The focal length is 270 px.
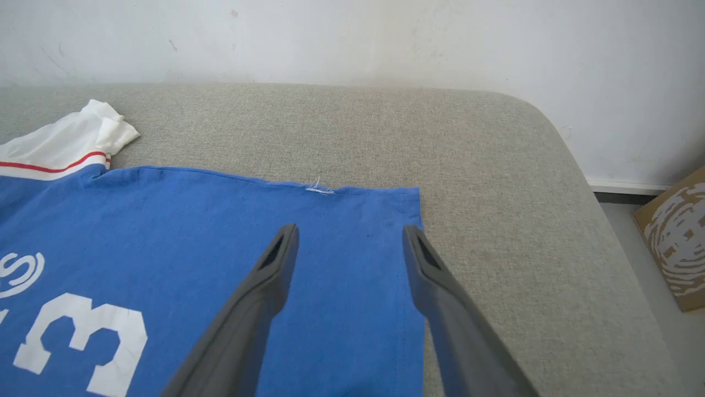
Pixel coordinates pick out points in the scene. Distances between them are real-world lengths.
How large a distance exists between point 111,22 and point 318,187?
0.495 meters

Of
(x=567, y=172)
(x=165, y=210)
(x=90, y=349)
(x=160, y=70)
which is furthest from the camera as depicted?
(x=160, y=70)

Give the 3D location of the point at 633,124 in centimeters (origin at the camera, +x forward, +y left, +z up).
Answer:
(48.8, -53.5, 13.7)

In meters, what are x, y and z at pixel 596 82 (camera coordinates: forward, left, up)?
(0.435, -0.411, 0.190)

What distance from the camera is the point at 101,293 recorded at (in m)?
0.185

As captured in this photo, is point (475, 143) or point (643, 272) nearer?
point (475, 143)

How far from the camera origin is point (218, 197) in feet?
0.764

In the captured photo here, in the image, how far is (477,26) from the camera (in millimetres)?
388

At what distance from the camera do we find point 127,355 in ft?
0.545

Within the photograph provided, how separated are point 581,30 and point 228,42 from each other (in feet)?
1.772

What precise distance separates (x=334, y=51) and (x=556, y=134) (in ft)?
1.120

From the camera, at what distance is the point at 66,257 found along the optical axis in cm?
19.8

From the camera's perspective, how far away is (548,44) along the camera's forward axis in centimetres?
39.8

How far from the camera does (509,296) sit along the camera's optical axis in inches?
7.72

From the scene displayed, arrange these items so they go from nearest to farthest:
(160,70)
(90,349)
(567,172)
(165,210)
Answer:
(90,349) → (165,210) → (567,172) → (160,70)

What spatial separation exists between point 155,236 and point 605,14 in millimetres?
601

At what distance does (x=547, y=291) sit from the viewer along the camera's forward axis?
0.201 m

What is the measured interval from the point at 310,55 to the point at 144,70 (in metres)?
0.324

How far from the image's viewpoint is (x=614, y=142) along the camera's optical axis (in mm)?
527

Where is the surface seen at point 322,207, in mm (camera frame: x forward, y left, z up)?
(230, 24, -9)

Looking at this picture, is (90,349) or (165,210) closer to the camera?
(90,349)

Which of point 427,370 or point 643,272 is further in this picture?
point 643,272

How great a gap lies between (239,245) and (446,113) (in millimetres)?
272
